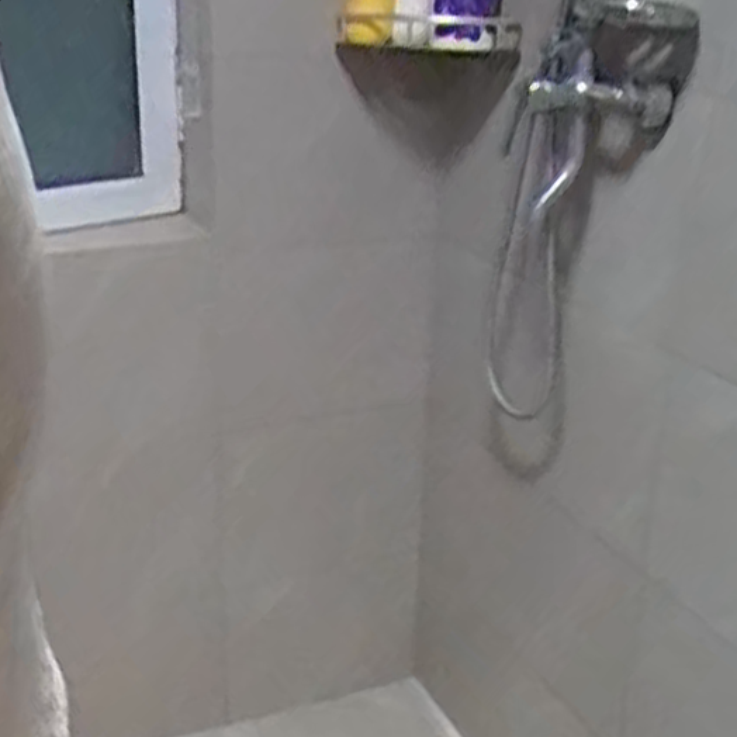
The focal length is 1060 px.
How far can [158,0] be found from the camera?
1807mm

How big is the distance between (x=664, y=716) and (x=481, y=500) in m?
0.484

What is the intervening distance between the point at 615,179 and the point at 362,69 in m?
0.488

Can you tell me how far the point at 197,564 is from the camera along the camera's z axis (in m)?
2.124

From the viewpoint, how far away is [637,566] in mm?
1483

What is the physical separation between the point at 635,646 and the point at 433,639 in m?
0.604

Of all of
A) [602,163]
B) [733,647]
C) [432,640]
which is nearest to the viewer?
[733,647]

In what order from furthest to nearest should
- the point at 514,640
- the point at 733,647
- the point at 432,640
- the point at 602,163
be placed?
the point at 432,640, the point at 514,640, the point at 602,163, the point at 733,647

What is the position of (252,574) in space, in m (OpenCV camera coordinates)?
(-0.235, 0.417, 2.138)

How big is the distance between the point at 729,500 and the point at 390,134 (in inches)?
32.65

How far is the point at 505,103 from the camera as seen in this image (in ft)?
5.305

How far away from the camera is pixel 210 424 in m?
2.059

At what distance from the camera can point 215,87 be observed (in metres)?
1.794

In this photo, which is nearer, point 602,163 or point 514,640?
point 602,163

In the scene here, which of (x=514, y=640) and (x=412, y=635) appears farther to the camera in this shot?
(x=412, y=635)

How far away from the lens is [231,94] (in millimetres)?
1801

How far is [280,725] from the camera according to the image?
2056mm

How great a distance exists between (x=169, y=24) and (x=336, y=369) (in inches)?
27.16

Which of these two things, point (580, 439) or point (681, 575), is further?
point (580, 439)

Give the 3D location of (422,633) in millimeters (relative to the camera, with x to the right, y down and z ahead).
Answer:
(104, 515, 2075)

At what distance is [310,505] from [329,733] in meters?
0.435

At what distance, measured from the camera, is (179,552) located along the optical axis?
2121 millimetres

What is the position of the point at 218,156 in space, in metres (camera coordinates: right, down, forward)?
(-0.262, -0.371, 1.832)
